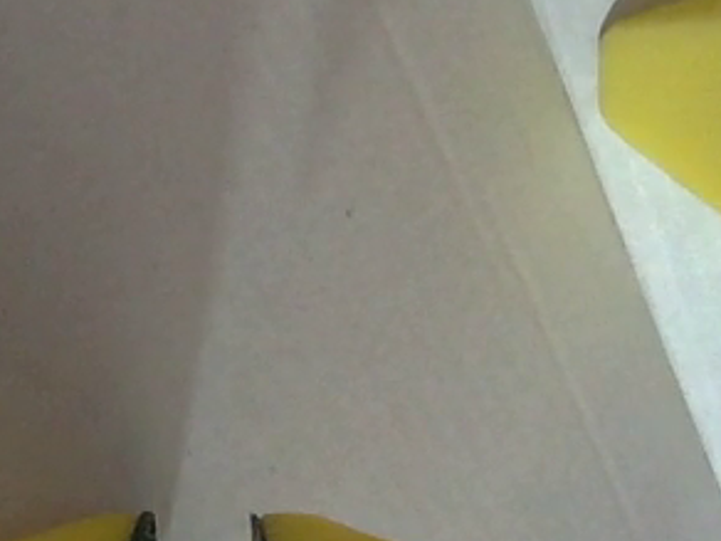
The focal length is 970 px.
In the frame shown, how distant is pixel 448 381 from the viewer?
131 mm

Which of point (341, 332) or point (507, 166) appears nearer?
point (341, 332)

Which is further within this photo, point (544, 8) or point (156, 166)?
point (544, 8)

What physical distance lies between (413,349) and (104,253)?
0.047 m

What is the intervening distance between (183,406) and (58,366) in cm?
1.6

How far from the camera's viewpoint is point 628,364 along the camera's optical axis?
0.533 ft

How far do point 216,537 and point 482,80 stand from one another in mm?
68

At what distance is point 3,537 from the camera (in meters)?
0.086

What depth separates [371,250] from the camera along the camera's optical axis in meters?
0.118

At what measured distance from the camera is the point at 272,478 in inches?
4.35

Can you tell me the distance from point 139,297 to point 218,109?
2.2 centimetres

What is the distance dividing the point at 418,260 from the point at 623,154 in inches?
1.75

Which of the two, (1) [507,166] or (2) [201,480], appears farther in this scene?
(1) [507,166]

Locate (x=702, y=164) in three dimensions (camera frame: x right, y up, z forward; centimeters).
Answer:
(4.2, 1.4, 13.0)

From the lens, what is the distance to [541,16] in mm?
140

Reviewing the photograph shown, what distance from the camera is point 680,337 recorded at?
16.9 centimetres

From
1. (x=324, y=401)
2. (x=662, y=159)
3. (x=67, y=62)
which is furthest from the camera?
(x=662, y=159)

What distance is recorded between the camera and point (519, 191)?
0.455 feet

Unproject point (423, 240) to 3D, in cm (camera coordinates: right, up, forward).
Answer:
(0.8, 0.4, 12.5)

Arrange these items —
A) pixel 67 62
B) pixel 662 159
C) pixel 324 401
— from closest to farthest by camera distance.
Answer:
pixel 67 62 → pixel 324 401 → pixel 662 159

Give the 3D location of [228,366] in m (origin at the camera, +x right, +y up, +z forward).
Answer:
(-0.014, -0.010, 0.104)

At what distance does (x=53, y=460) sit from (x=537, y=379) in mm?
77

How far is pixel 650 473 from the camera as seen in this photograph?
17.0 centimetres
